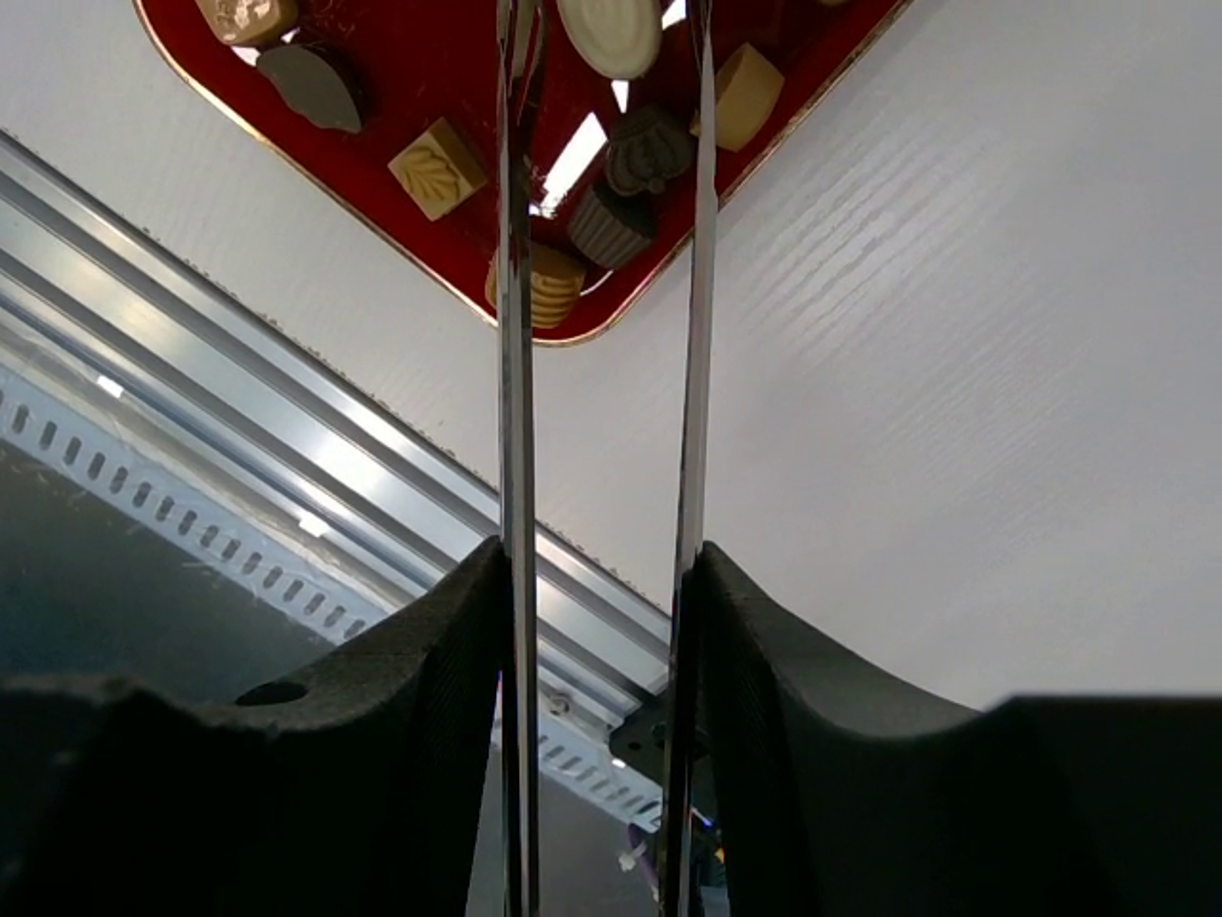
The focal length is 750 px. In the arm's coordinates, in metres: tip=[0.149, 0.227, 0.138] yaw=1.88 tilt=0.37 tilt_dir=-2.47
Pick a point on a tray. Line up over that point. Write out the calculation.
Tray: at (422, 58)
Spot straight below the gripper: (655, 326)
Offset right in the picture ~ -0.071 m
Offset up in the picture ~ 0.081 m
Picture right, in the arm's axes = (cos(yaw), sin(yaw)) = (cos(1.88), sin(1.88)) = (-0.304, 0.953)
Picture up, in the arm's axes = (-sin(yaw), cos(yaw)) = (-0.953, -0.304)
Move = offset right * picture right + offset up * picture up = -0.071 * (-0.304, 0.953) + 0.081 * (-0.953, -0.304) = (-0.056, -0.092) m
New position = tip + move = (0.149, 0.227) + (-0.056, -0.092) = (0.093, 0.135) m
Length of the move = sqrt((-0.056)**2 + (-0.092)**2) = 0.108 m
Lined up before the move (within 0.02 m)? 0.108 >= 0.02, so no
